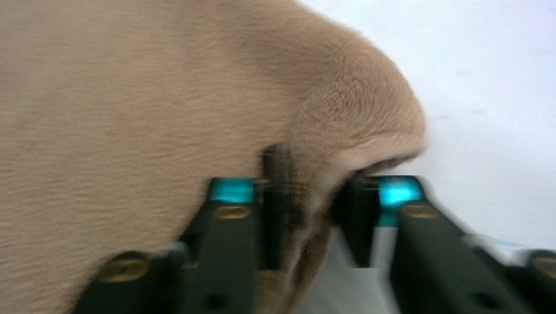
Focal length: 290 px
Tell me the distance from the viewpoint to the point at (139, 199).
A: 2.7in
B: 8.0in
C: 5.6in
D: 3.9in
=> D
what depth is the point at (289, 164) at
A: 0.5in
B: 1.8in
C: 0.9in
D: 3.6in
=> D
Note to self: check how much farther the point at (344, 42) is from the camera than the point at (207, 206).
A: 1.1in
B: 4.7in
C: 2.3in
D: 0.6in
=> A
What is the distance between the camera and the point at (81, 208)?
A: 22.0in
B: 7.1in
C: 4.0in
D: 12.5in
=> C
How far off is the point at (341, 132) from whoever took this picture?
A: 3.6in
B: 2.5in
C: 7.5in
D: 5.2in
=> A
